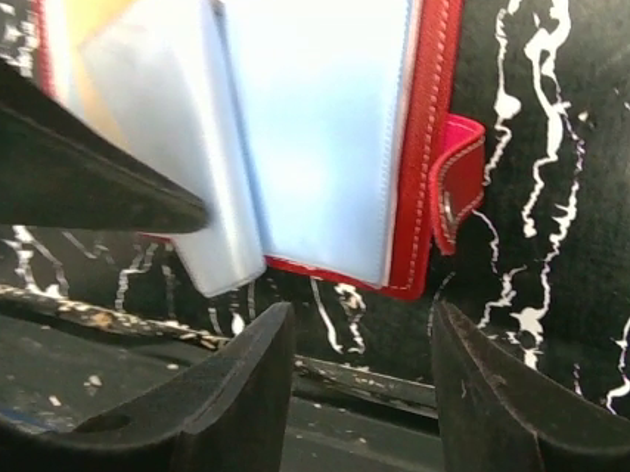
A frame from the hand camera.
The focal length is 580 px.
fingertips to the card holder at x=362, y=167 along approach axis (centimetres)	5.2
